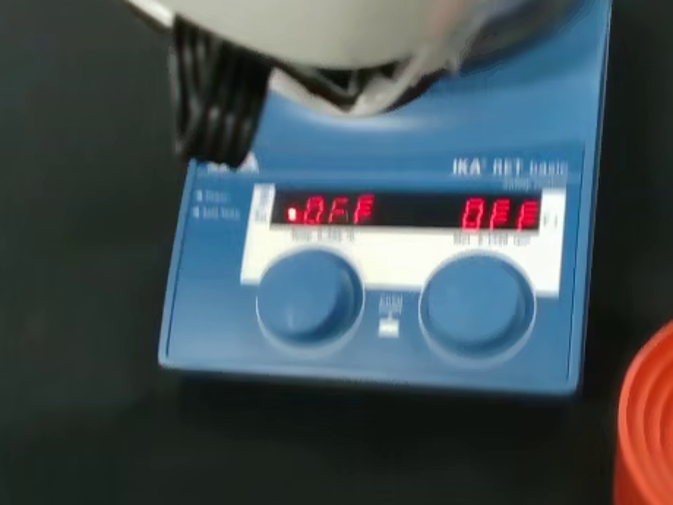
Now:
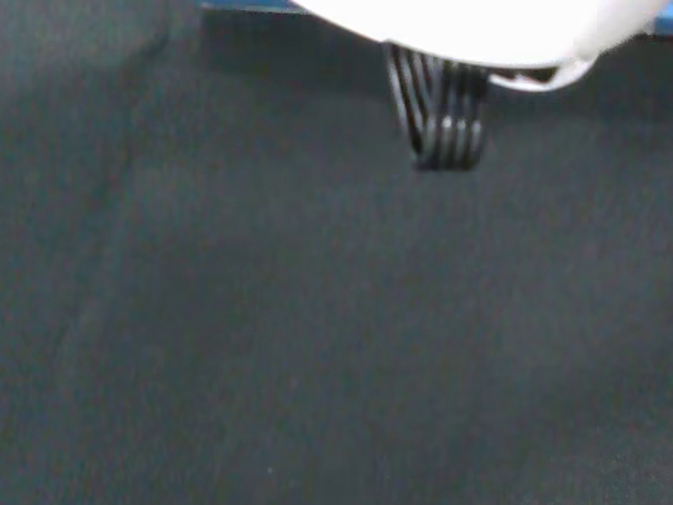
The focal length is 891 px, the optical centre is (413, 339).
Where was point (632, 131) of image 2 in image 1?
[507, 472]
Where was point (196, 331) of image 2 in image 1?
out of view
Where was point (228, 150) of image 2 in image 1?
[195, 486]
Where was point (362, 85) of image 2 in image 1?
[302, 434]
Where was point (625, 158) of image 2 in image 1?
[501, 494]
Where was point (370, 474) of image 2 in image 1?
out of view
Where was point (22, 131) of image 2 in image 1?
[30, 471]
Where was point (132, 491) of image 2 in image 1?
out of view
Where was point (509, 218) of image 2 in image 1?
out of view
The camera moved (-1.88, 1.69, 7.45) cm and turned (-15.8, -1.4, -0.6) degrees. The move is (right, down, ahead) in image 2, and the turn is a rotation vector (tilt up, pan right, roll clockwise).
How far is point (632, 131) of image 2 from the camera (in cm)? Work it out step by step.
Match in image 1: (507, 472)
Lens distortion: small
With the camera's turn undone = (507, 472) rotated by (15.8, 1.4, 0.6) degrees = (529, 226)
Disparity in x = 529 - 632 = -103 px
Pixels from centre = 529 - 413 = 116 px
Depth = (focal length · move right - pixels from centre · move ahead) / disparity = (891 · (-1.88) - 116 · 7.45) / (-103) = (-1675.08 - 864.2) / (-103) = -2539.28 / (-103) = 24.7 cm
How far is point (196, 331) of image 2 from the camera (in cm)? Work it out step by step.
Match in image 1: out of view, so can't triangulate
Estimated depth ≈ 25.1 cm
